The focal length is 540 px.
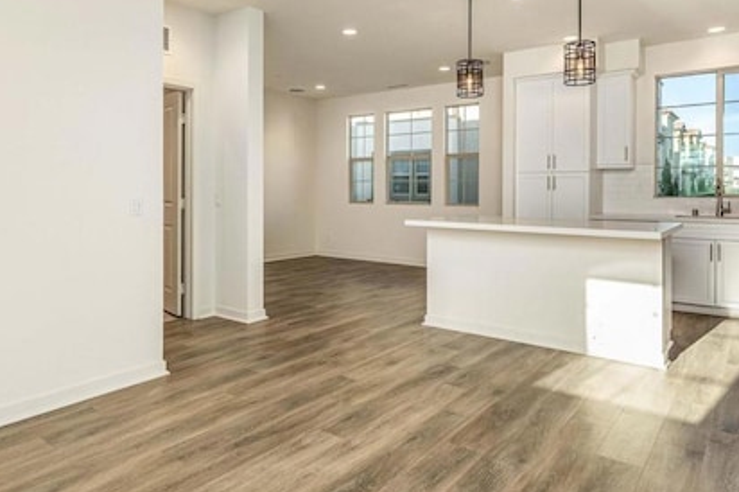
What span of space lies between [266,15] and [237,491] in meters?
4.21

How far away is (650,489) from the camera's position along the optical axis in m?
2.22

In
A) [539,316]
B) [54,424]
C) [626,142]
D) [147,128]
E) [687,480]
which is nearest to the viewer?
[687,480]

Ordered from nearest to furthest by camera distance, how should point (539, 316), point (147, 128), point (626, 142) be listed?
point (147, 128) < point (539, 316) < point (626, 142)

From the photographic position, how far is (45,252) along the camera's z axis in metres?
2.97

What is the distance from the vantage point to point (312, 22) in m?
5.18

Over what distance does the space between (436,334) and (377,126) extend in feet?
17.4

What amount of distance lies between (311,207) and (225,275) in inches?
191

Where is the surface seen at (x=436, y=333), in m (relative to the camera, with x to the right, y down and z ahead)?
(0.56, 0.72, 4.58)

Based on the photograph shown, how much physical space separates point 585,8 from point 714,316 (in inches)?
124

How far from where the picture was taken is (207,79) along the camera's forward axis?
16.3 ft

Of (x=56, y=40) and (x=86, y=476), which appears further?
(x=56, y=40)

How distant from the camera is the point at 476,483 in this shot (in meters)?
2.27

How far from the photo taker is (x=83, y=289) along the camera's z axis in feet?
10.4

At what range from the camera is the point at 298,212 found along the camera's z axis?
9.54 m

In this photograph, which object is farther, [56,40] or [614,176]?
[614,176]

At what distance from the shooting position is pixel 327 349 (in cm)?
413

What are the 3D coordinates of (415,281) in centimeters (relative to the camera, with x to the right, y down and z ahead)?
(60, 45, 722)

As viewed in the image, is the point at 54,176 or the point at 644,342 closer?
the point at 54,176

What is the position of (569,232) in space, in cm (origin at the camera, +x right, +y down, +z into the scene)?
(143, -10, 388)

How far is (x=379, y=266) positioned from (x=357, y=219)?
1.19m

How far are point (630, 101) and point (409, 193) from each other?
3841 mm

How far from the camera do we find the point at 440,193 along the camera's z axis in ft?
27.8
